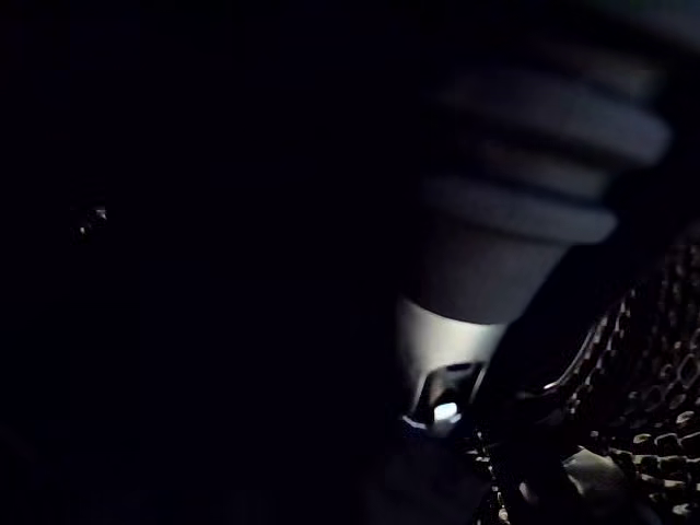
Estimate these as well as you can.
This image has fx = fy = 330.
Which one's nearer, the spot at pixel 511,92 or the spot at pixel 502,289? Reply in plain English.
The spot at pixel 511,92 is nearer the lens.
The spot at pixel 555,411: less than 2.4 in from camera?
no
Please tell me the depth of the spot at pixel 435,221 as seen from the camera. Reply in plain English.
Close to 3.0 in.
